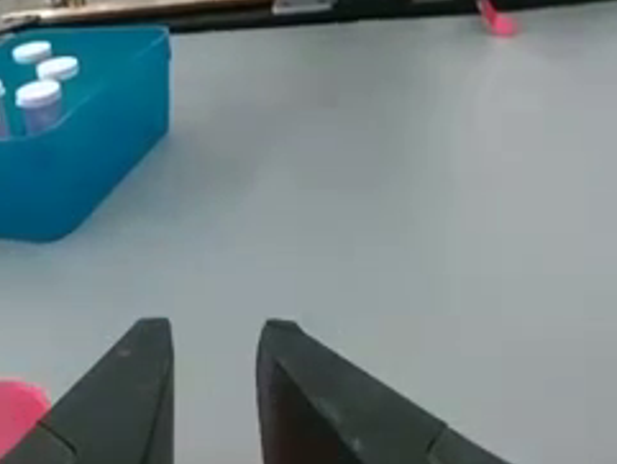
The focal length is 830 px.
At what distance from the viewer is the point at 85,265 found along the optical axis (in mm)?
438

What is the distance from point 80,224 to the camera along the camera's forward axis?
1.566 feet

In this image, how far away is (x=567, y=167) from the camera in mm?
493

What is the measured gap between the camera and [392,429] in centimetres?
7.7

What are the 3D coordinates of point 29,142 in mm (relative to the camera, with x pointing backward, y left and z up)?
(-432, 151, 49)

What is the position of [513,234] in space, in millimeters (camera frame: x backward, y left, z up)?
(-439, -98, -1)

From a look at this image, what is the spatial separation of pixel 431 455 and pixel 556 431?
10.70 inches

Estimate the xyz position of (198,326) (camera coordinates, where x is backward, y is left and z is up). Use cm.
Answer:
(-38.2, 5.1, -4.4)

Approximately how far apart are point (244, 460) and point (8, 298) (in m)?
0.18

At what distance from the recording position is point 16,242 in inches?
18.58

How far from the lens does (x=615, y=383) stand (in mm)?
348

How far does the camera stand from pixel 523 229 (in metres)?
0.44

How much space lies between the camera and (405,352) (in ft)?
1.20

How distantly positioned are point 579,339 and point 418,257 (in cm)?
8.6

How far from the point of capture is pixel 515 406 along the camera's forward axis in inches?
13.30
